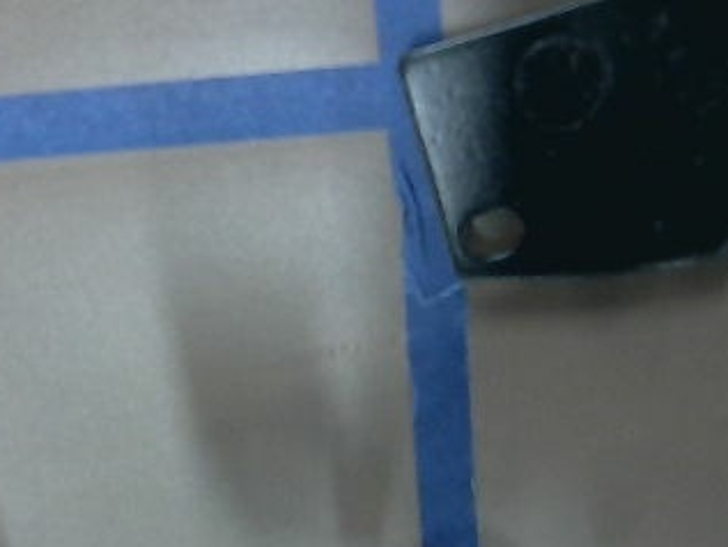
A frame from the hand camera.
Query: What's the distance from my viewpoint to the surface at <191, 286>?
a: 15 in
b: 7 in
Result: b: 7 in
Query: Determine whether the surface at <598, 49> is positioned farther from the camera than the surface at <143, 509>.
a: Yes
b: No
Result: b: No
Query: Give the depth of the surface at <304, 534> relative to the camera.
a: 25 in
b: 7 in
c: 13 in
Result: b: 7 in
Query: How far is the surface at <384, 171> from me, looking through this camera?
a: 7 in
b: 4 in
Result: a: 7 in
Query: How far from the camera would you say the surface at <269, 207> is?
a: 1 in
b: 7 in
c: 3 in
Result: b: 7 in
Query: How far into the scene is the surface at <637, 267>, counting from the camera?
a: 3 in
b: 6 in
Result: b: 6 in
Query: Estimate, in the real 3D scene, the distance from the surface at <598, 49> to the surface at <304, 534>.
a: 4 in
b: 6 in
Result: a: 4 in
